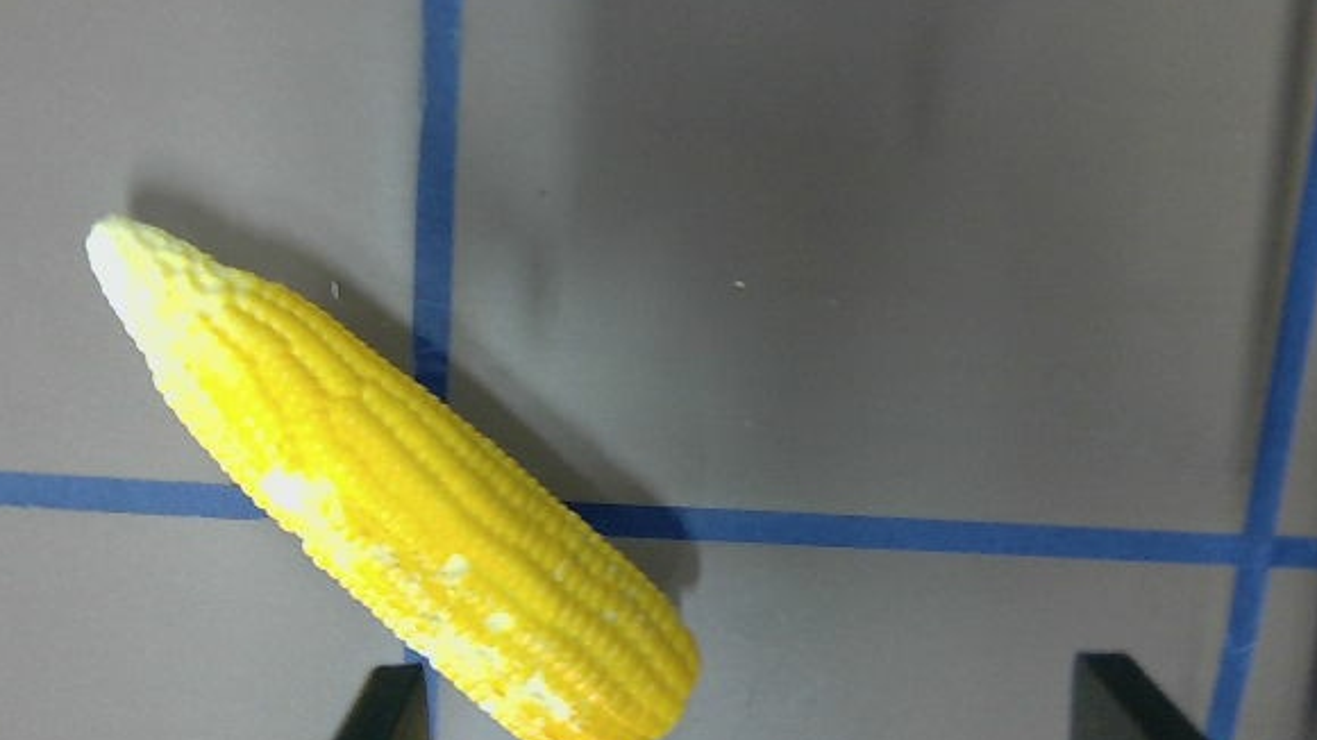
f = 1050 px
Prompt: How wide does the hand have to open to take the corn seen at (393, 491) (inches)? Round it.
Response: approx. 2 in

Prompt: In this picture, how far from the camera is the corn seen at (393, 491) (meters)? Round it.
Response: approx. 0.25 m

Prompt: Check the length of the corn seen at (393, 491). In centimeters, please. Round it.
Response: approx. 19 cm

